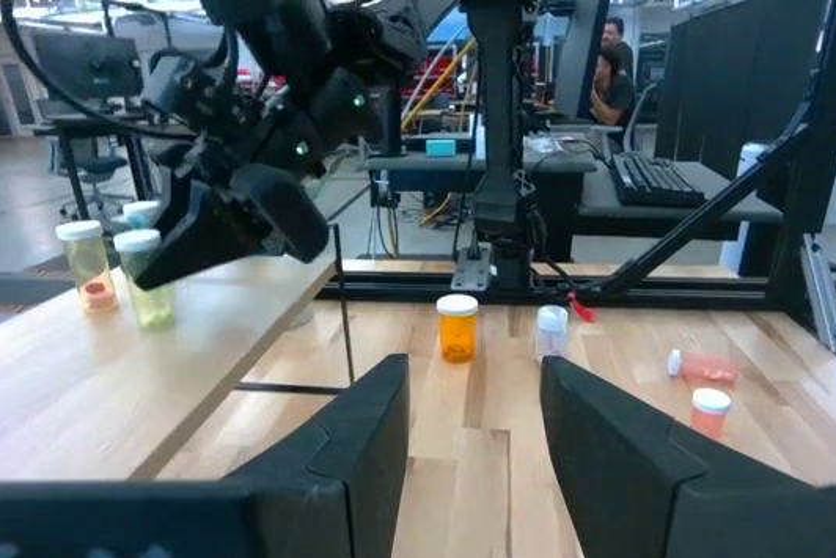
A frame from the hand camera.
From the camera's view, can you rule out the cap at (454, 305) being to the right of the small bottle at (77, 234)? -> no
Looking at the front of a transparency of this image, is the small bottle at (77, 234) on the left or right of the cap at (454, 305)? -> left
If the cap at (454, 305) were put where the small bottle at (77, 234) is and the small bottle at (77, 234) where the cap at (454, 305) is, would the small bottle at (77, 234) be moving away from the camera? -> yes
